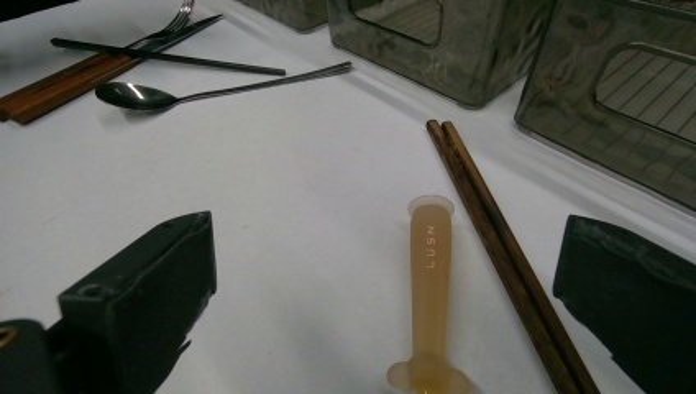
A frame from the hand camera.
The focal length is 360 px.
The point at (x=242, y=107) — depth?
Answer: 25.3 cm
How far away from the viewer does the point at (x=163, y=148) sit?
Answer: 23.1 cm
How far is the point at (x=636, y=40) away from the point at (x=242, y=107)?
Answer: 22.1 cm
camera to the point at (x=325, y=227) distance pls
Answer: 17.6 cm
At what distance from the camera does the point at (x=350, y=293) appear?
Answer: 15.2 cm
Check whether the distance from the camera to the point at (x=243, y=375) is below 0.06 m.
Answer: No
